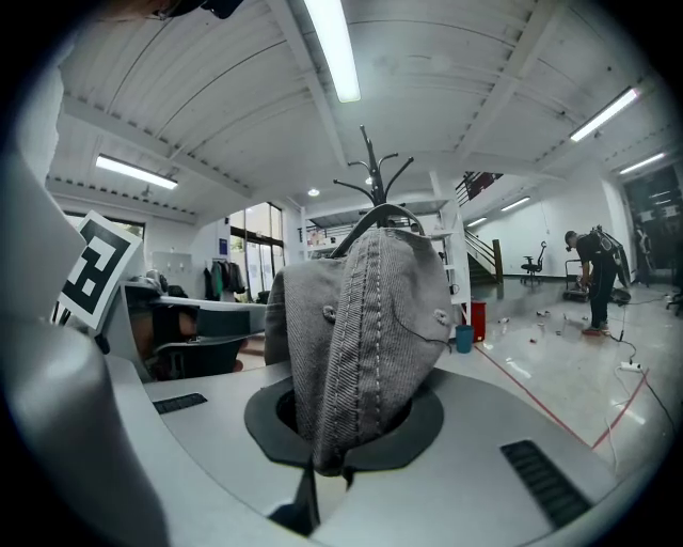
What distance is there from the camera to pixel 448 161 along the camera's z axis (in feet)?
6.74

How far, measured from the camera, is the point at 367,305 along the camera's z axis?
0.07m

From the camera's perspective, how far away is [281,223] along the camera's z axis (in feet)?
22.89

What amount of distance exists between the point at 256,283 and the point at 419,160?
5.96m

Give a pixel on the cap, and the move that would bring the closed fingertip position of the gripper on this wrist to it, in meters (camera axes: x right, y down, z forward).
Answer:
(363, 331), offset (0.014, -0.028, -0.041)

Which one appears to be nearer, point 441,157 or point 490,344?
point 490,344

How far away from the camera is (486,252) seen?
3678 mm

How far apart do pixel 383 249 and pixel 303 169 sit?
2.94 metres

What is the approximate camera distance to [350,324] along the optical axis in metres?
0.07

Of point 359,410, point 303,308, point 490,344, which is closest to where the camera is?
point 359,410

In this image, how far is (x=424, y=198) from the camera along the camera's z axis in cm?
174.7

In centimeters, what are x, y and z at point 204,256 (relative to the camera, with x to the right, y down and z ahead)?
(-350.7, -37.5, 317.3)

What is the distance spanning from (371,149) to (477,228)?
5775mm

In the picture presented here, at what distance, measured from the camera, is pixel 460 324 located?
1.85 meters

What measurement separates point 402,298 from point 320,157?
273.9cm

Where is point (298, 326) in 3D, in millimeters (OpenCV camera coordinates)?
(-23, 26, 72)

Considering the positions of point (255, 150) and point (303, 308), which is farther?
point (255, 150)

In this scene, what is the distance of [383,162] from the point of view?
2.27 metres
